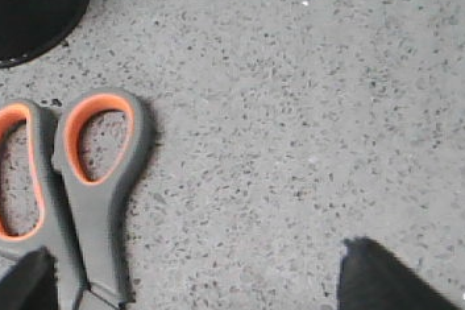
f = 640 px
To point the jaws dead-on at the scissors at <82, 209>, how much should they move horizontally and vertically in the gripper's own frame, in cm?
4.6 centimetres to the left, 5.1 centimetres down
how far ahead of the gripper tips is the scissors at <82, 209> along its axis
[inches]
4.9 inches
